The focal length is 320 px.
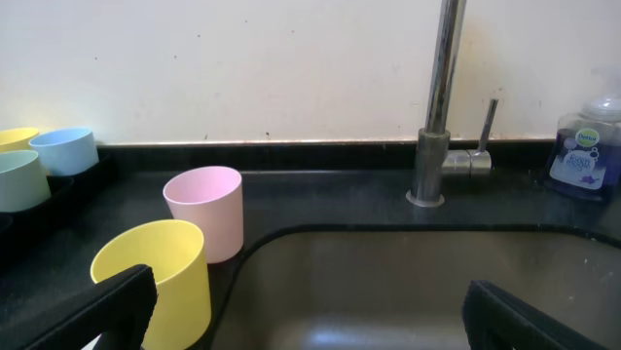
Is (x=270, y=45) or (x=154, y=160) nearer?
(x=270, y=45)

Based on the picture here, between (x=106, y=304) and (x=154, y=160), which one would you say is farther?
(x=154, y=160)

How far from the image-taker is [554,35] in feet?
1.39

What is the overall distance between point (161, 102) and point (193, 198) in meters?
0.22

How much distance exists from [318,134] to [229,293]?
0.28 m

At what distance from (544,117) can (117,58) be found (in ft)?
2.08

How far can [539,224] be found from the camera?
14.28 inches

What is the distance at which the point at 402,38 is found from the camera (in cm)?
43.0

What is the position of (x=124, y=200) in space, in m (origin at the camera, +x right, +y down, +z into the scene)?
(-0.270, 0.037, 0.458)

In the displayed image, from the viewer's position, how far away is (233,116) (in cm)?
48.8

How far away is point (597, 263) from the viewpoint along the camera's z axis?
339mm

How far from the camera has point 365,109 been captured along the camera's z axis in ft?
1.55

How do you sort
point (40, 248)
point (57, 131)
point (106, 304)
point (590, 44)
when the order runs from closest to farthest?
point (106, 304), point (40, 248), point (590, 44), point (57, 131)

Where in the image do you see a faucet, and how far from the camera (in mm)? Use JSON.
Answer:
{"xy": [442, 97], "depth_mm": 355}

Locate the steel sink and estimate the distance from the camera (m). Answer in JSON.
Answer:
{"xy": [408, 291], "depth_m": 0.332}

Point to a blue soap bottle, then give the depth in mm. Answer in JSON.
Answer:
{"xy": [588, 145], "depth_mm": 392}

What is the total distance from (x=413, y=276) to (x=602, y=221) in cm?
23.1

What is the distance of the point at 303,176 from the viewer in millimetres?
495

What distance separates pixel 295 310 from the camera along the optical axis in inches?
12.37

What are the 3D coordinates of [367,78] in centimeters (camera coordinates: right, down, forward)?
(8.1, -13.7, 45.4)
